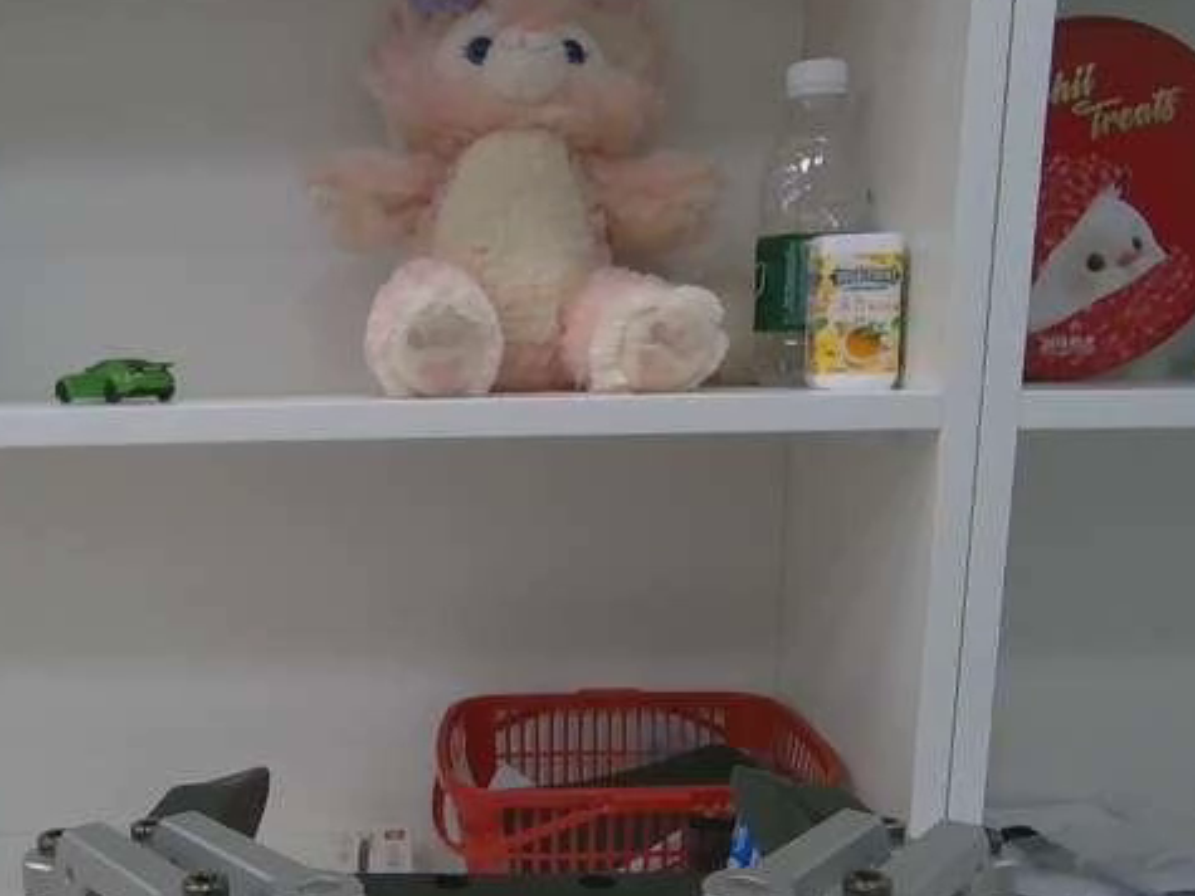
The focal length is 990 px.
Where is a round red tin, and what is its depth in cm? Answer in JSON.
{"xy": [1150, 202], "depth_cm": 60.6}
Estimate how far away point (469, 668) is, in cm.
75.4
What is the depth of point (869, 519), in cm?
56.9
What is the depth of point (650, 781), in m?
0.712
